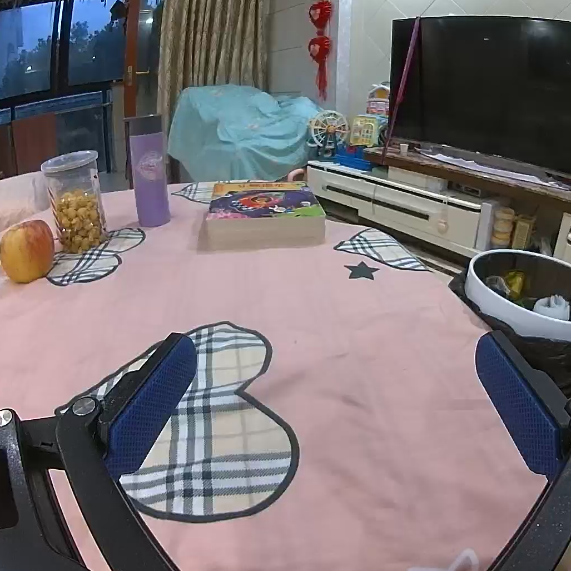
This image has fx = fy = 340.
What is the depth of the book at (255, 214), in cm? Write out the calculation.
Actual size ≈ 17.4 cm
Opposite edges: (206, 216), (324, 213)
Size in pixels = √((324 − 206)² + (216 − 213)²) = 118 px
Distance = focal length × actual size / size in pixels = 340 × 17.4 / 118 = 50.1 cm
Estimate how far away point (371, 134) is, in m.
1.925
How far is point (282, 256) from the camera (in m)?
0.462
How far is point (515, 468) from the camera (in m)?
0.168
